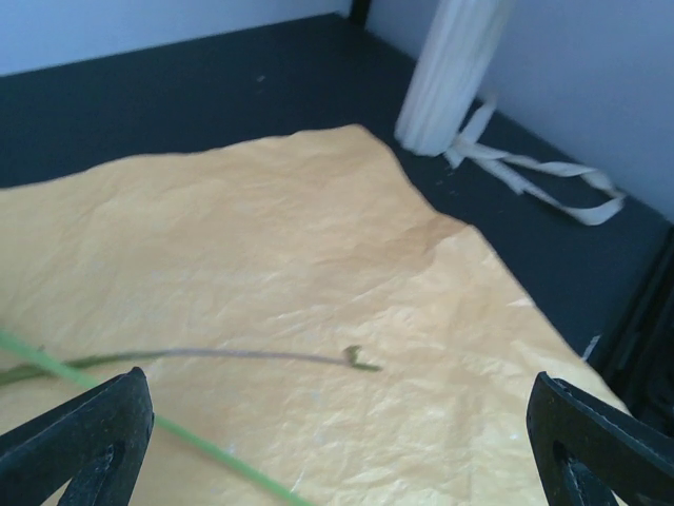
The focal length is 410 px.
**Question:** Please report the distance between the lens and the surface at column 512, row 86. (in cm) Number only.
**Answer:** 72.6

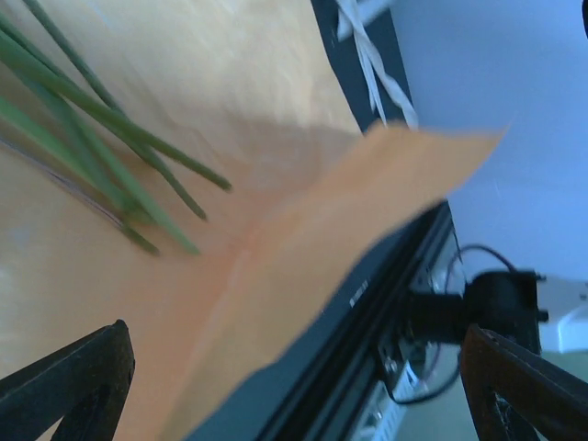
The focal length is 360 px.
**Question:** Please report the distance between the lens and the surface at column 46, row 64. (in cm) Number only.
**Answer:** 16.3

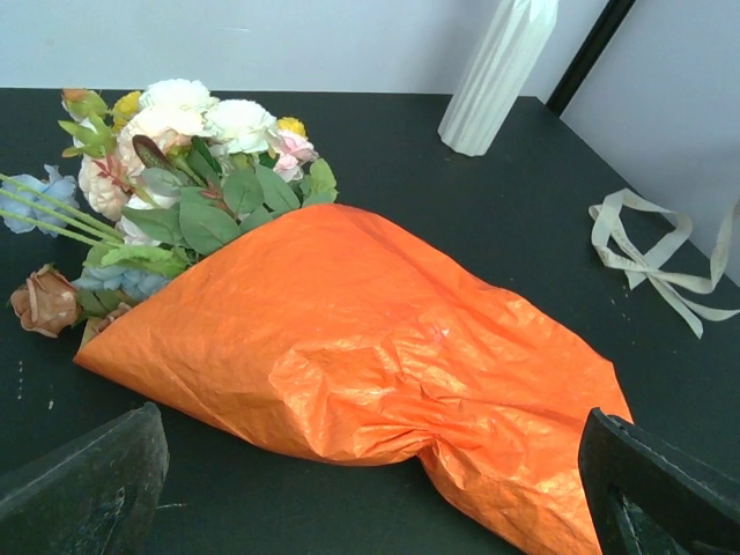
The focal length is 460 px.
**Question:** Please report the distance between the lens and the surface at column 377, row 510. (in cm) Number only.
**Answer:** 32.3

